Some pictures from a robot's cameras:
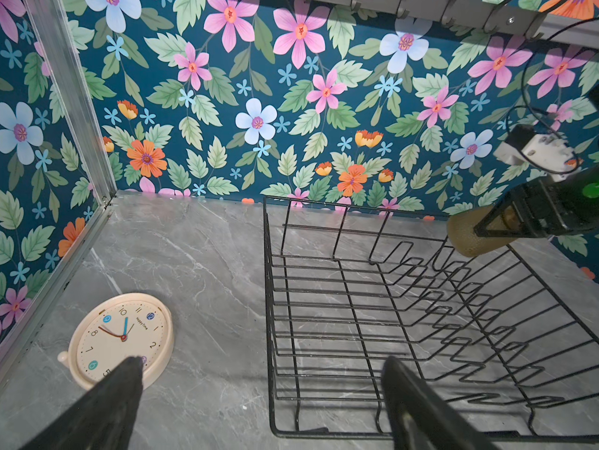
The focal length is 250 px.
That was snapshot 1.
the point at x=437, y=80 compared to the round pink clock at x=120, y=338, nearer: round pink clock at x=120, y=338
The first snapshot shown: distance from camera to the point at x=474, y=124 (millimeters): 614
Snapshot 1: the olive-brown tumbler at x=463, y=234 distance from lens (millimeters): 455
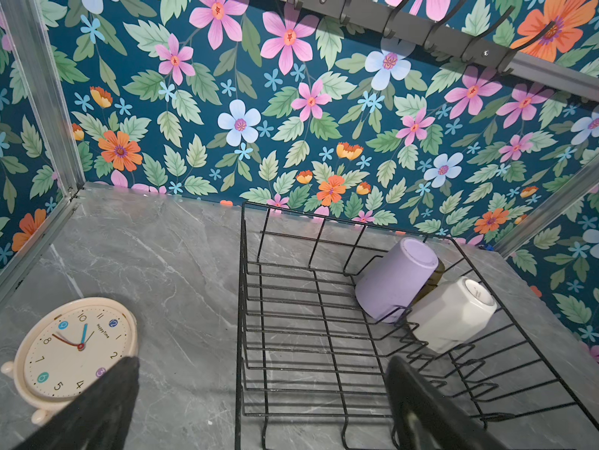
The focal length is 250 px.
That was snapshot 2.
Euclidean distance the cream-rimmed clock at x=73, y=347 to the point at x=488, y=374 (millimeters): 667
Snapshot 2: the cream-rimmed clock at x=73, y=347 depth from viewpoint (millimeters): 270
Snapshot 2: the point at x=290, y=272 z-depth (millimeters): 511
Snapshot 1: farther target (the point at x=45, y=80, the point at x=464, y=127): point at x=464, y=127
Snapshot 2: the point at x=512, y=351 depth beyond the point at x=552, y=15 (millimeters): 78
